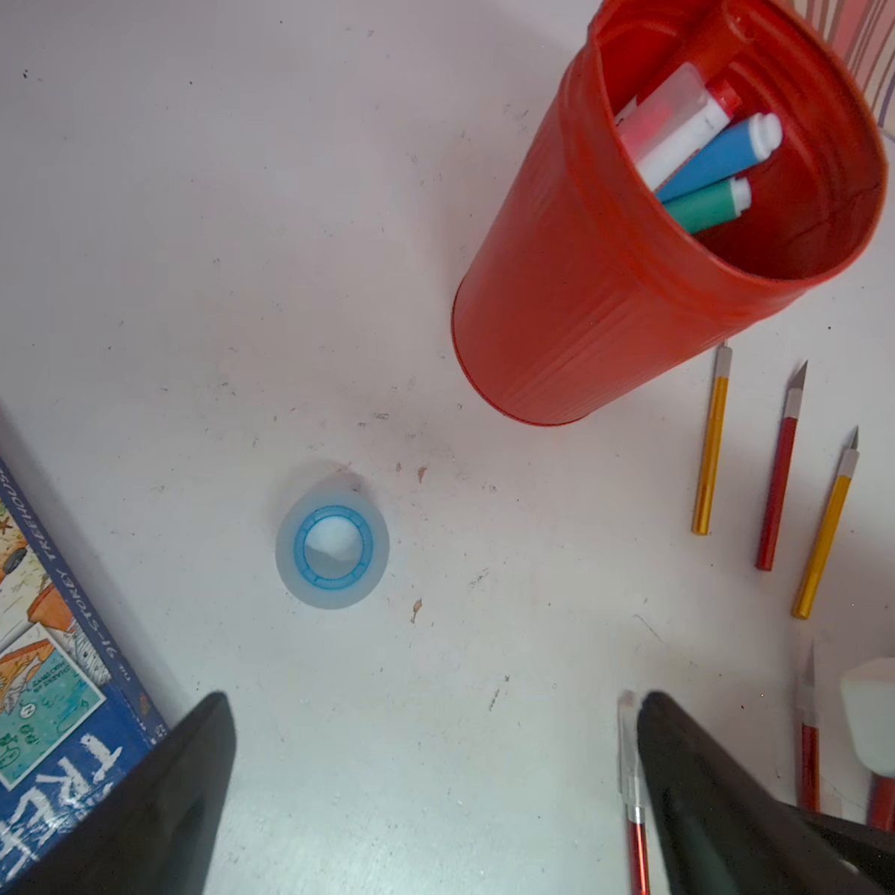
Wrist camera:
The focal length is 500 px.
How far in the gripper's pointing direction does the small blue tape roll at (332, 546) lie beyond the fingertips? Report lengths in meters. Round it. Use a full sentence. For the fingertips to be even with the small blue tape roll at (332, 546), the arm must advance 0.13 meters.
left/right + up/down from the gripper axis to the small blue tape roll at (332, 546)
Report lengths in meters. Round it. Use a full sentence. In the gripper's own frame, pointing the fingers straight at the small blue tape roll at (332, 546) calls for a shift of 0.05 meters left and 0.06 meters down.
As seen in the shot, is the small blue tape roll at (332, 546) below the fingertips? No.
